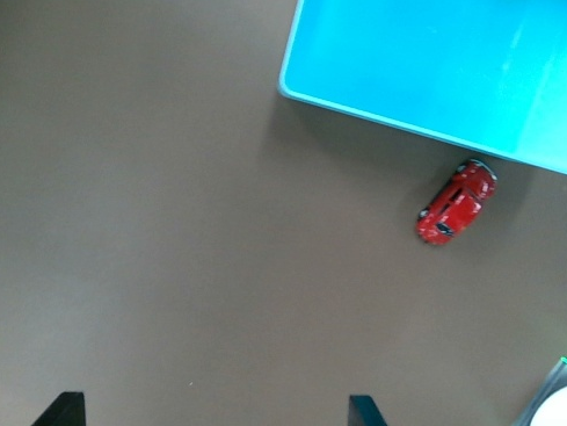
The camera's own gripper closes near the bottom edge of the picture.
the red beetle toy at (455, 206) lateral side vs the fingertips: right
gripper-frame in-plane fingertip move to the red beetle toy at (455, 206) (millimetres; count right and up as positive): (220, 62)
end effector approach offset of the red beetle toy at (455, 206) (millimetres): 295
